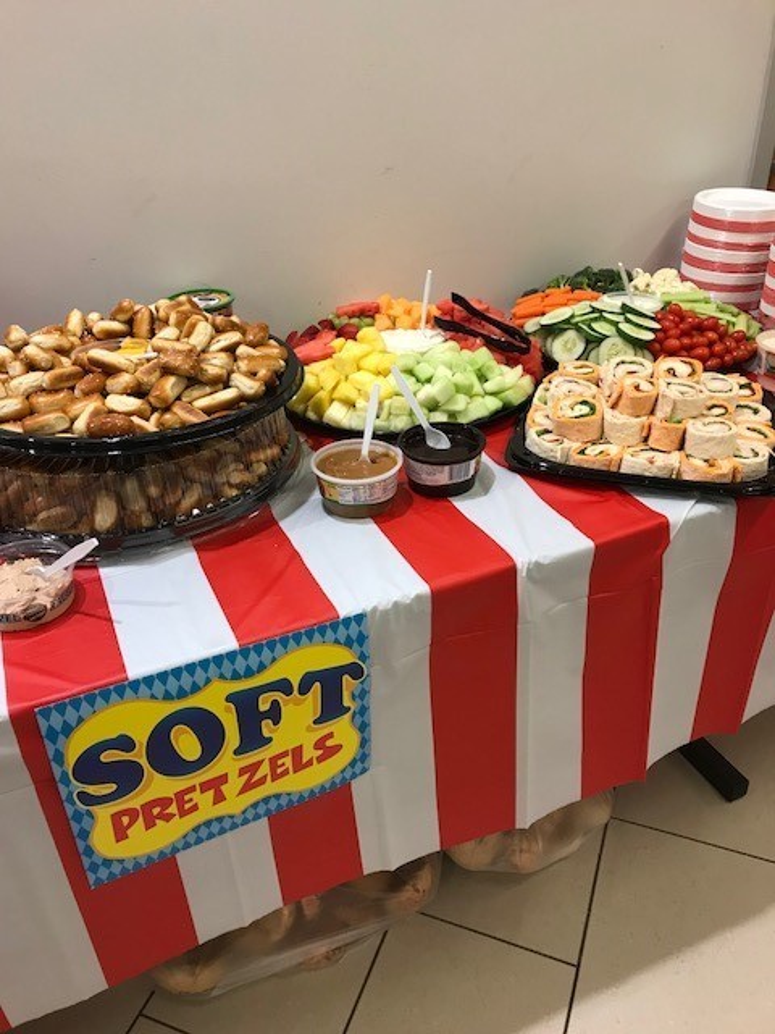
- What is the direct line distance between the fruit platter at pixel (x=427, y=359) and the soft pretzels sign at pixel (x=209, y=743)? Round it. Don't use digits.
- sixty-eight centimetres
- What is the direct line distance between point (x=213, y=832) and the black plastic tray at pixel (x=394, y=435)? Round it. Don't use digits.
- sixty centimetres
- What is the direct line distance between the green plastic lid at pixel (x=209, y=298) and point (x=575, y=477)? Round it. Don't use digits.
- sixty-four centimetres
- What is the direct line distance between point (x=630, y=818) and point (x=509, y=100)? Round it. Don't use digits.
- one hundred twenty-three centimetres
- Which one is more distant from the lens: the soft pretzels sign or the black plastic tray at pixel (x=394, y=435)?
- the black plastic tray
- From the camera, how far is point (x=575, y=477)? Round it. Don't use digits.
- one hundred fifty-nine centimetres
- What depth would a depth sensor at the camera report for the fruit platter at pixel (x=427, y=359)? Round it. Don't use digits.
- one hundred seventy-three centimetres
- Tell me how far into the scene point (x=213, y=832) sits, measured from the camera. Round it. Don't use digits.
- one hundred forty-three centimetres
